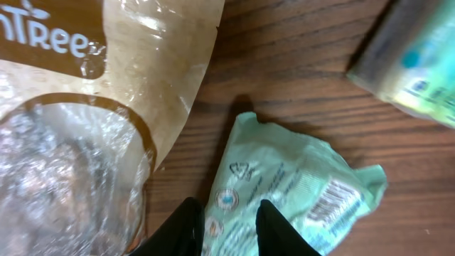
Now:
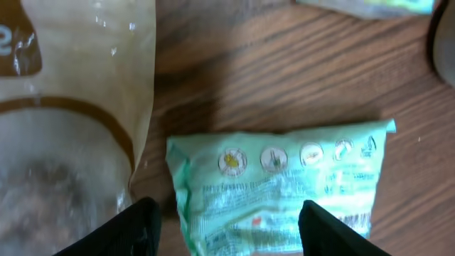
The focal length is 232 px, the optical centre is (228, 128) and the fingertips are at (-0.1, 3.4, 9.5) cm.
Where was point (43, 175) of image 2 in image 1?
[80, 157]
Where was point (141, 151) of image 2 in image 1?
[162, 158]
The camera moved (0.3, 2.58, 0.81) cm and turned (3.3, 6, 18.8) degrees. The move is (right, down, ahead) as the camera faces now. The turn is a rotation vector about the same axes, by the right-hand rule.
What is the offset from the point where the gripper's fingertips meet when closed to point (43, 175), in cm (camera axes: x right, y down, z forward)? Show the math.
In image 1: (80, 157)
Lens distortion: small
Without the rotation = (80, 157) rotated by (-3.3, -6, -18.8) degrees = (63, 228)
Disparity in y = 228 - 175 = 53 px
Pixels from centre = 228 - 128 = 100 px
Depth = (focal length × move down - pixels from centre × move ahead) / disparity = (232 × 2.58 - 100 × 0.81) / 53 = (598.56 - 81) / 53 = 517.56 / 53 = 9.8 cm
Right of the camera = (x - centre x) × depth / focal length = (43 - 228) × 9.8 / 232 = -7.8 cm
Down from the camera = (y - centre y) × depth / focal length = (175 - 128) × 9.8 / 232 = 2.0 cm
Offset = (right, down, depth) - fingertips = (-7.8, 2.0, 9.8) - (-0.1, 3.4, 9.5) = (-7.7, -1.4, 0.3) cm
Would closing now pinch that exact spot? no
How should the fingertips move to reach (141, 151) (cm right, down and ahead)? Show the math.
In image 1: (162, 158)
Lens distortion: small
Without the rotation = (162, 158) rotated by (-3.3, -6, -18.8) degrees = (151, 197)
Disparity in y = 197 - 151 = 46 px
Pixels from centre = 197 - 128 = 69 px
Depth = (focal length × move down - pixels from centre × move ahead) / disparity = (232 × 2.58 - 69 × 0.81) / 46 = (598.56 - 55.89) / 46 = 542.67 / 46 = 11.8 cm
Right of the camera = (x - centre x) × depth / focal length = (141 - 228) × 11.8 / 232 = -4.4 cm
Down from the camera = (y - centre y) × depth / focal length = (151 - 128) × 11.8 / 232 = 1.2 cm
Offset = (right, down, depth) - fingertips = (-4.4, 1.2, 11.8) - (-0.1, 3.4, 9.5) = (-4.3, -2.2, 2.3) cm
Would closing now pinch that exact spot? no
